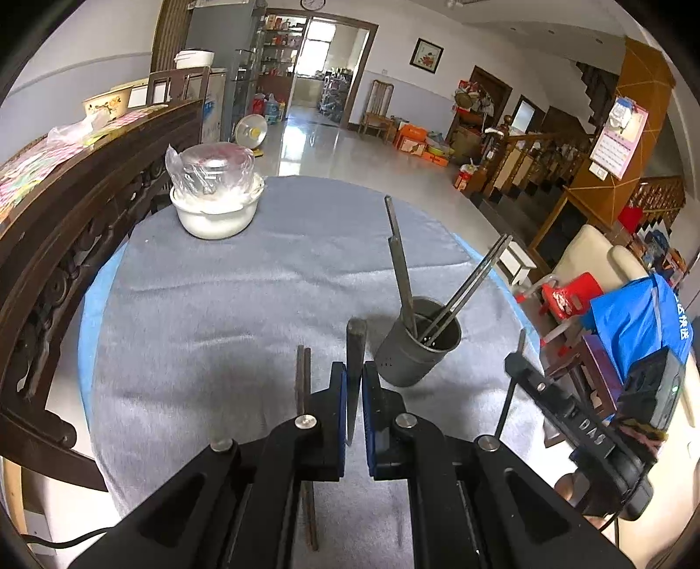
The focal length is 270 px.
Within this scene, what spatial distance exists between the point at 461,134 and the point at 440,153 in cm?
85.4

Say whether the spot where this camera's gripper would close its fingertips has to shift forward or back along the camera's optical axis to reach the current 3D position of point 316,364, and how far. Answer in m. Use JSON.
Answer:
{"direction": "forward", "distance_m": 0.207}

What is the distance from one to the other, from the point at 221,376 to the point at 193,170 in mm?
313

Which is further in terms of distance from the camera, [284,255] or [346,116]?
[346,116]

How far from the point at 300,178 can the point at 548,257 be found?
222.0 centimetres

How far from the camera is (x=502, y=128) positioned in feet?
7.26

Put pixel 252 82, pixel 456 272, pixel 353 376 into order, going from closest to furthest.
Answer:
pixel 353 376 → pixel 456 272 → pixel 252 82

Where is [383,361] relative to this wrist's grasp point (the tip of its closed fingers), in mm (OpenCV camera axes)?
(44, 43, 208)

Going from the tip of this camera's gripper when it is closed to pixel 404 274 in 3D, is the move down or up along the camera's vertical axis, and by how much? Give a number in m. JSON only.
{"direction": "up", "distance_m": 0.056}

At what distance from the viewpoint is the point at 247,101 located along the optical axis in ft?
8.12

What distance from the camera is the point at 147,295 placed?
32.7 cm

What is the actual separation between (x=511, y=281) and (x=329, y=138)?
2973mm

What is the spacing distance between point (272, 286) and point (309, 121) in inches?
177.61

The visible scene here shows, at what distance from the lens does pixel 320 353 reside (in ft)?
1.15

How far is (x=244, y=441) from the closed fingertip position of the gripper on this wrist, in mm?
201

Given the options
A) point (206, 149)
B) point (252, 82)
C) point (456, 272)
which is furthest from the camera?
point (252, 82)

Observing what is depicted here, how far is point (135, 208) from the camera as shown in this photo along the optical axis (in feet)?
1.43

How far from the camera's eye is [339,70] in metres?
3.28

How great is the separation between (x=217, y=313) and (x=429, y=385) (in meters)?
0.32

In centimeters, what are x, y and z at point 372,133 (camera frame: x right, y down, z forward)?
(39.4, -275.7, 381.8)

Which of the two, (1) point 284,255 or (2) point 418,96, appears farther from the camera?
(2) point 418,96

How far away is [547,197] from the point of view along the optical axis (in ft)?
8.08

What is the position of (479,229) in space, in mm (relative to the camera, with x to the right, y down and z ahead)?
(1281, -704, 2356)

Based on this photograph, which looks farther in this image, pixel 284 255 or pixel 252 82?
pixel 252 82

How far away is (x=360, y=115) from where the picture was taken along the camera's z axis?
3.68m

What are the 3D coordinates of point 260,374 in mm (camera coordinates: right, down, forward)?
(-107, 89, 308)

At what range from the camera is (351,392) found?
4.95 inches
